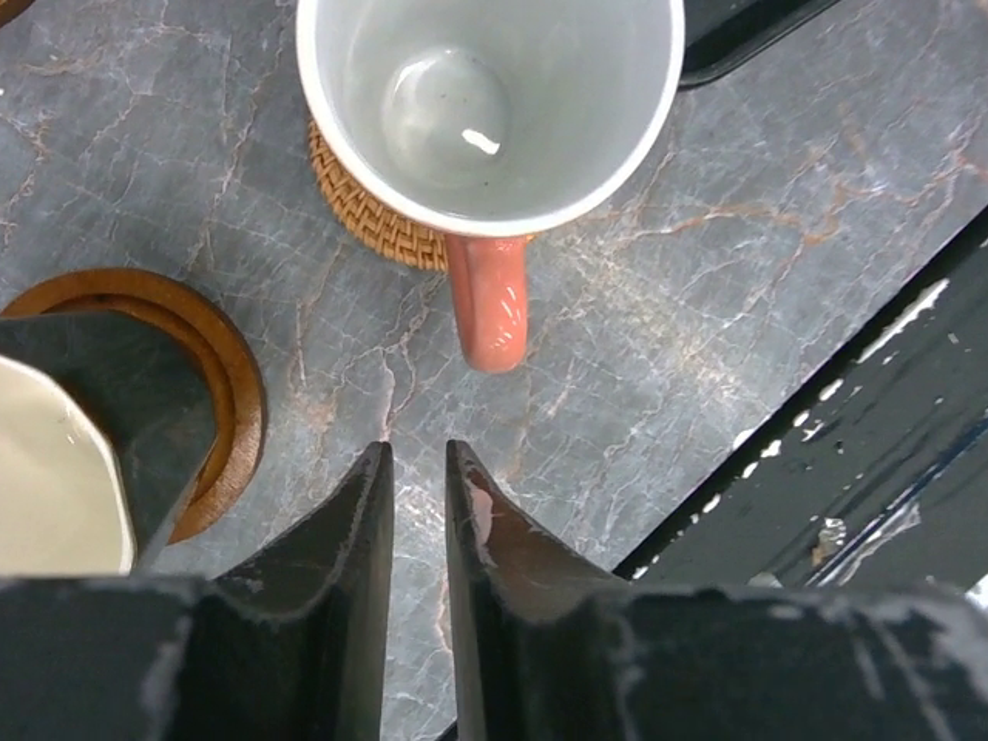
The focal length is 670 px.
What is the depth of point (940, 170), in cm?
25.7
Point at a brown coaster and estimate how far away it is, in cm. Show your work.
Location: (403, 240)
Edges: (310, 157), (435, 269)
Span in pixels = √((435 - 310)² + (269 - 157)²) = 168 px
Real span ≈ 6.1 cm
Depth = focal length × real span / span in pixels = 670 × 6.1 / 168 = 24.3 cm
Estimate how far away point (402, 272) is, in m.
0.26
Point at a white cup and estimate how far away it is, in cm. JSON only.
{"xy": [490, 101], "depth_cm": 23.4}
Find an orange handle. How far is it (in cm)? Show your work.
Location: (485, 261)
Edges: (455, 303), (527, 305)
Span in pixels = √((527 - 455)² + (305 - 303)²) = 72 px
Real span ≈ 1.9 cm
Depth = focal length × real span / span in pixels = 670 × 1.9 / 72 = 17.7 cm
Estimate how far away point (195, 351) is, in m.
0.24
